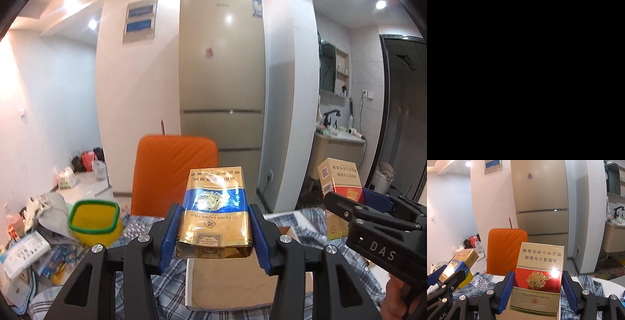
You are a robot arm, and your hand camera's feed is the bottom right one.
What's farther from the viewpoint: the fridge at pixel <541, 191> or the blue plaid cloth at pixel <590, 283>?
fridge
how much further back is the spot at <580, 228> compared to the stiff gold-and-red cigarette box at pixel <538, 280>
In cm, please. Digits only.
110.0
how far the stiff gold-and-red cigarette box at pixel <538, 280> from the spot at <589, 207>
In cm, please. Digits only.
108.7
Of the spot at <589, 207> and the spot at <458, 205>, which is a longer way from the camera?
spot at <458, 205>
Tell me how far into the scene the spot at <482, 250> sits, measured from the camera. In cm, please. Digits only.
236.5
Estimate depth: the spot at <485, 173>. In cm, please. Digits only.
127.5
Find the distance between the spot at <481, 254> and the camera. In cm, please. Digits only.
231.1
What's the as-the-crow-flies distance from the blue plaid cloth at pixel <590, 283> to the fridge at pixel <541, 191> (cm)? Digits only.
83.1
